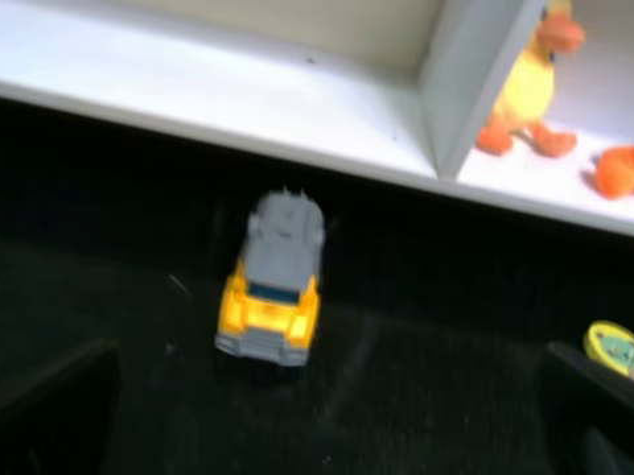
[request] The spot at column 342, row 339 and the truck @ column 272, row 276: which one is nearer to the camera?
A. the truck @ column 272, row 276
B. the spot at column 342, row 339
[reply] A. the truck @ column 272, row 276
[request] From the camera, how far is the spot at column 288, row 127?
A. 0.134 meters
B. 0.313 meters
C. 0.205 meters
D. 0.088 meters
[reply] B. 0.313 meters
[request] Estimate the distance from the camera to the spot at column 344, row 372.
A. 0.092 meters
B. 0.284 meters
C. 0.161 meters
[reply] B. 0.284 meters
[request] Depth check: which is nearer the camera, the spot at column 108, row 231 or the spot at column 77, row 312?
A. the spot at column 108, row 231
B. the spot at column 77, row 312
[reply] B. the spot at column 77, row 312
